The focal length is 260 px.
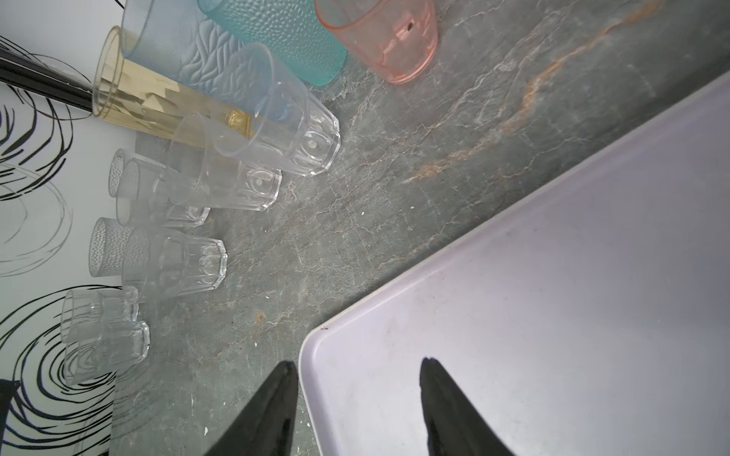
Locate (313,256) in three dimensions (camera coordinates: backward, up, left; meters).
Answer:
(-0.259, -0.029, 0.045)

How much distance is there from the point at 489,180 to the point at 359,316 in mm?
142

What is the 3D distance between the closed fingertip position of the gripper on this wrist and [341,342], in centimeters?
14.1

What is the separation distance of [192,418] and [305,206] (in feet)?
1.067

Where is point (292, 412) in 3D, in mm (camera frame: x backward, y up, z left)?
(-89, -61, 23)

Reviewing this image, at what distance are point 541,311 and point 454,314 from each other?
5.0 centimetres

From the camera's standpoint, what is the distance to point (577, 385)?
0.452 feet

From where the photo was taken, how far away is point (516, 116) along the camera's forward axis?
0.170 m

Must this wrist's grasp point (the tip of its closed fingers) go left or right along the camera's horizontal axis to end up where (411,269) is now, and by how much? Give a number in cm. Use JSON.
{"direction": "right", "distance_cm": 4.2}

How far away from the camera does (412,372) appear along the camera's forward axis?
0.189m

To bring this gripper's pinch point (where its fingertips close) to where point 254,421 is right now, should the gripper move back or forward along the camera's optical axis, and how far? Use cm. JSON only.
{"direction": "back", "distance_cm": 3.0}

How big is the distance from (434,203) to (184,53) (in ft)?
0.769

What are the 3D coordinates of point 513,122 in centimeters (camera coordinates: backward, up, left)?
(-17.1, 6.5, -10.4)

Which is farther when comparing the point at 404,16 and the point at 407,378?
the point at 407,378

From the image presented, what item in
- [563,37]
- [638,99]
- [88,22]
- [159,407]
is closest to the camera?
[638,99]

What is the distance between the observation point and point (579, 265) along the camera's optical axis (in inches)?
5.61

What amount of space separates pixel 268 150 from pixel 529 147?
0.634 ft

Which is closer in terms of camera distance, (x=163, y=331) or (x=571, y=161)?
(x=571, y=161)

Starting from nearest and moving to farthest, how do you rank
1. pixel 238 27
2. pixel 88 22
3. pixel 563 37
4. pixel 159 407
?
pixel 563 37 → pixel 238 27 → pixel 159 407 → pixel 88 22

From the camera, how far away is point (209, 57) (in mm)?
224

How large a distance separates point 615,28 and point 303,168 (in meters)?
0.231

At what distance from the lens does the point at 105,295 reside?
47.6 centimetres

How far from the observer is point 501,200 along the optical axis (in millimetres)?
170

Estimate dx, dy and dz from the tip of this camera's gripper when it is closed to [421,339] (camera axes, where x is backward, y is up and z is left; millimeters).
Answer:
(-93, -28, -48)

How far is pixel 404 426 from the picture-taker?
0.188 metres

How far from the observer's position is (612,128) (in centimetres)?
14.3

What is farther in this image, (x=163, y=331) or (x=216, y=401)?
(x=163, y=331)
